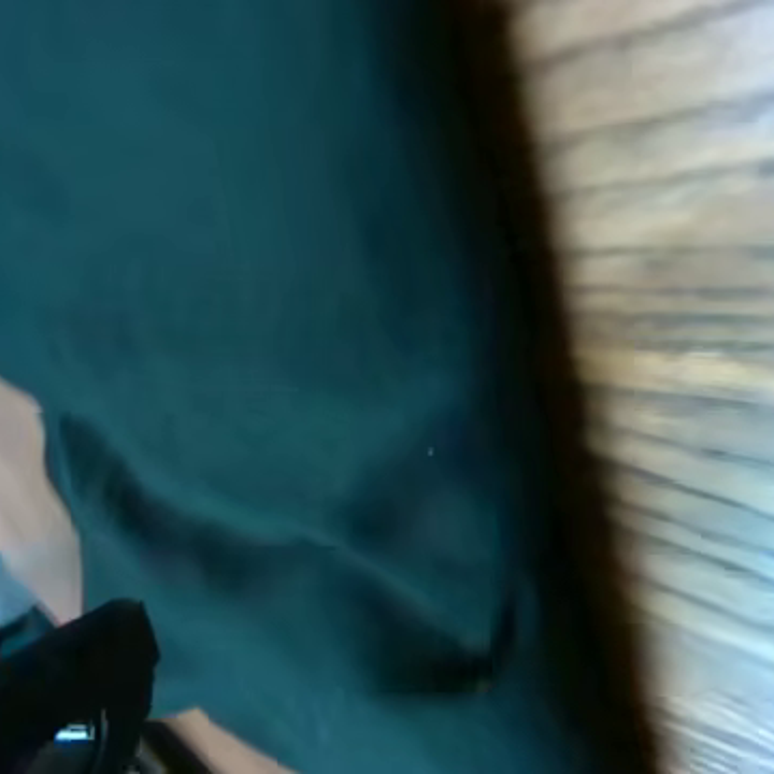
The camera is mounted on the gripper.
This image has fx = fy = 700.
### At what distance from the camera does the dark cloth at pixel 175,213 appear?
14.1 centimeters

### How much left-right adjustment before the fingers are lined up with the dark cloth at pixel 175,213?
Left by 6.2 centimeters

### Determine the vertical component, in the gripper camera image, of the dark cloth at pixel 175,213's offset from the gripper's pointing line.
Up by 4.4 centimeters

